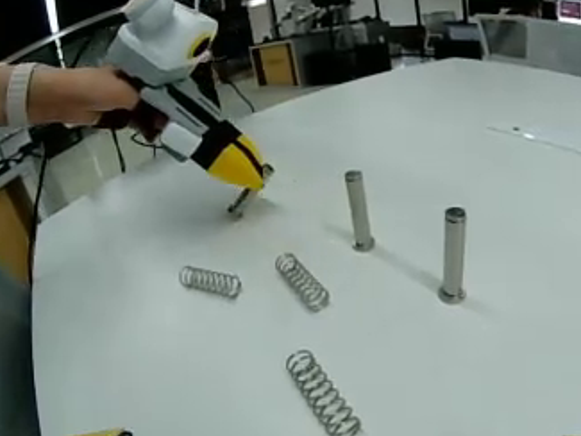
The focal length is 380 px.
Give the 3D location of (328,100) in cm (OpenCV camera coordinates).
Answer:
(6.9, -23.3, 72.4)

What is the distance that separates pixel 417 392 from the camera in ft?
0.52

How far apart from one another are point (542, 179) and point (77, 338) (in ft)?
1.44

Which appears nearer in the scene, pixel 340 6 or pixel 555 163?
pixel 555 163

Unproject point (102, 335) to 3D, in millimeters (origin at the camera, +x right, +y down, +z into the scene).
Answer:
(-146, 83, 255)

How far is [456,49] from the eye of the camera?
3.95 meters

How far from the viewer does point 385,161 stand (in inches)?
15.90

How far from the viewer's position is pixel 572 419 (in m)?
0.12

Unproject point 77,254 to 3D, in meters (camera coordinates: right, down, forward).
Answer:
(-0.249, 0.033, 0.393)

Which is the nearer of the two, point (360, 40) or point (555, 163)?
point (555, 163)

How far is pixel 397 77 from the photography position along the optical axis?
83.1cm

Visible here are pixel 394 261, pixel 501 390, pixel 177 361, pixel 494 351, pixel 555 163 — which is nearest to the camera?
pixel 501 390

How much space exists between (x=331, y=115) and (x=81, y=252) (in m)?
0.44

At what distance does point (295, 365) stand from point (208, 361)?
5.8cm

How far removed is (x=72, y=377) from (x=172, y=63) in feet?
0.81

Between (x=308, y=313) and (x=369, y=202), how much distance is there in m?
0.14

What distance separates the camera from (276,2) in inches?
221.37

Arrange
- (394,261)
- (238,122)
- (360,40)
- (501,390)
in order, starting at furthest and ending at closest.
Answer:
(360,40) → (238,122) → (394,261) → (501,390)

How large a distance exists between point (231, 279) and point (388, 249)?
0.373 ft

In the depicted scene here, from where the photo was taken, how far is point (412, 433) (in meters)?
0.14

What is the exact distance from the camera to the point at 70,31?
4.85m

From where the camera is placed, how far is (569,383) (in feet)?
0.44

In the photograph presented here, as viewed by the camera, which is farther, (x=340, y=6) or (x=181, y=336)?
(x=340, y=6)
